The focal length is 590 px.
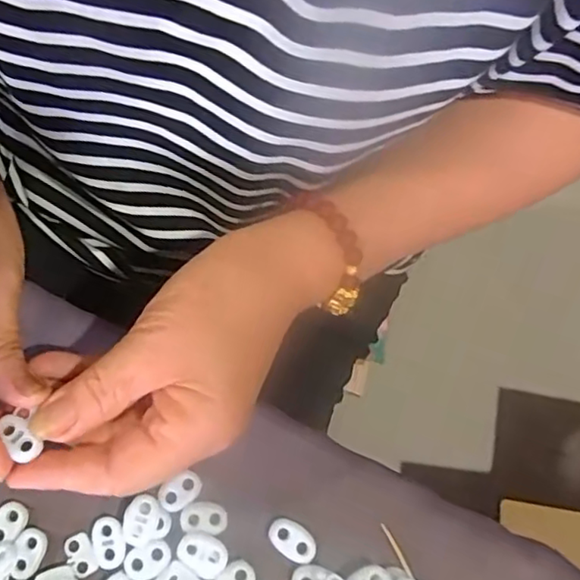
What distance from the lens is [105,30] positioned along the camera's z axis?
240 millimetres

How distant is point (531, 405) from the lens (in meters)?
0.88

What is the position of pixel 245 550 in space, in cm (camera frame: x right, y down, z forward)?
(-2.4, 12.2, 28.2)

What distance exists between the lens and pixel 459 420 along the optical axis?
1.45 m

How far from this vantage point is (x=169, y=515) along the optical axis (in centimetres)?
27.8

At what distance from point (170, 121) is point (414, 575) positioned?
238 mm

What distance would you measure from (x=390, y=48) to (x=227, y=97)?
70 mm

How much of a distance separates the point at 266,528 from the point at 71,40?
242 millimetres

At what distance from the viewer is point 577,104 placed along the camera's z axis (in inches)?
12.28

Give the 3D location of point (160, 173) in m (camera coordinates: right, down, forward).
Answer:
(-0.073, -0.064, 0.316)

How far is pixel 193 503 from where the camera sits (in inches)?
11.15

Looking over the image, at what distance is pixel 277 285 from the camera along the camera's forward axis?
254 mm

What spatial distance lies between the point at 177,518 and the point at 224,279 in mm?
123

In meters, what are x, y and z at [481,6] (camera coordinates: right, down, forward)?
(0.062, -0.098, 0.223)

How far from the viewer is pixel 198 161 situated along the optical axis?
0.30m

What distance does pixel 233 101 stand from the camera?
0.852 feet
